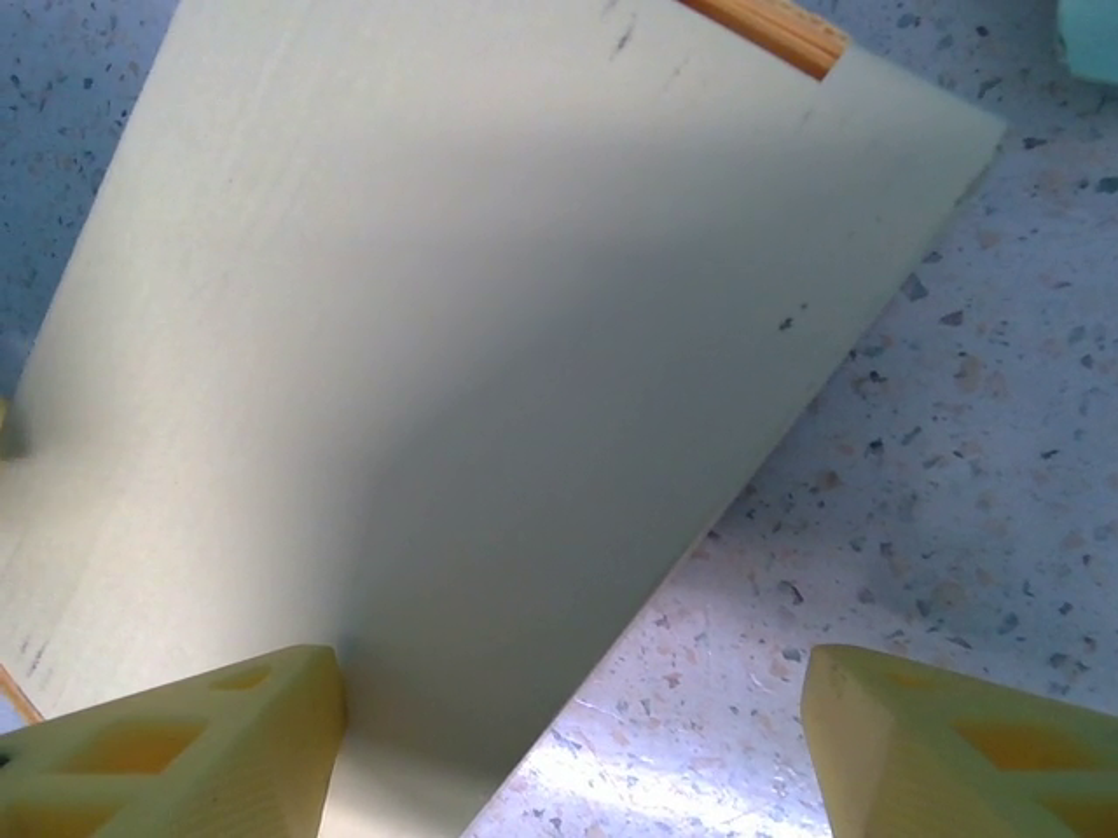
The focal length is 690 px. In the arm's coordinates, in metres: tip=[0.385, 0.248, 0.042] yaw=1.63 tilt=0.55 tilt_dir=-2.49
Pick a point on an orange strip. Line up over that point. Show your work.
Orange strip: at (797, 35)
Going straight down, the gripper lands at: (571, 679)
Error right in the picture ≈ 0.030 m
Error up in the picture ≈ 0.075 m
Picture right, in the arm's axes = (cos(yaw), sin(yaw)) = (cos(1.63), sin(1.63)) = (-0.059, 0.998)
Picture up, in the arm's axes = (-sin(yaw), cos(yaw)) = (-0.998, -0.059)
Move = error right × picture right + error up × picture up = 0.030 × (-0.059, 0.998) + 0.075 × (-0.998, -0.059) = (-0.077, 0.026) m
Target = tip + move = (0.385, 0.248) + (-0.077, 0.026) = (0.308, 0.274) m
Length of the move = √((-0.077)² + 0.026²) = 0.081 m
Lined up before moving (within 0.02 m)? 0.081 ≥ 0.02, so no
